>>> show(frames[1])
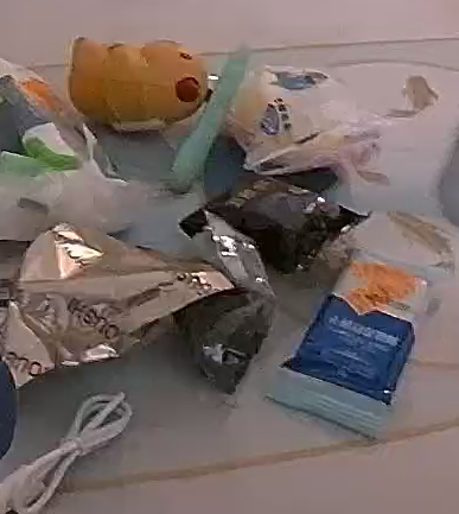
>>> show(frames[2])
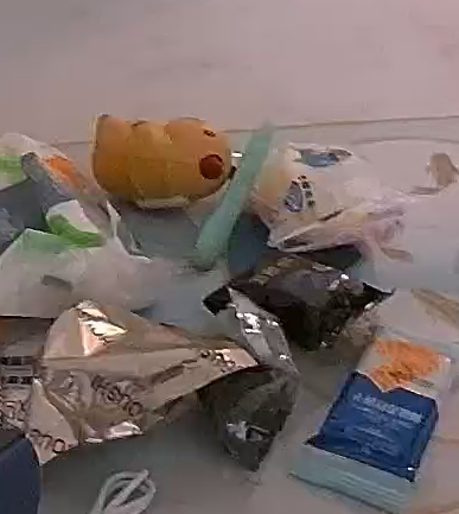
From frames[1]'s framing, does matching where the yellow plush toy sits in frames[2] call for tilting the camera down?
No.

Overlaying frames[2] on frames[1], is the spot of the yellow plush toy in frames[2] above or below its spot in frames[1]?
Below.

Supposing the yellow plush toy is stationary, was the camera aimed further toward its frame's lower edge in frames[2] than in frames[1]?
No.

